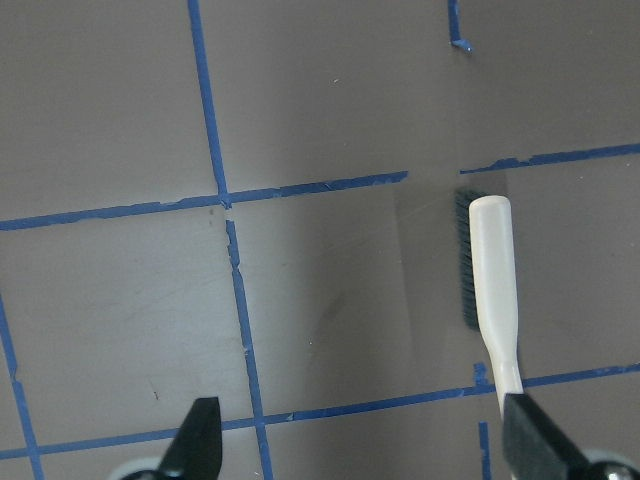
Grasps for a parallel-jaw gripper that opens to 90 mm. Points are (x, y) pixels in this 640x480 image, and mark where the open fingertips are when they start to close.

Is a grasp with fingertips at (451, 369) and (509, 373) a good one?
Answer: No

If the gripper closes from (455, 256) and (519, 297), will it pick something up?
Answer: Yes

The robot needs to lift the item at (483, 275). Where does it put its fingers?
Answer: [[458, 294], [518, 287]]

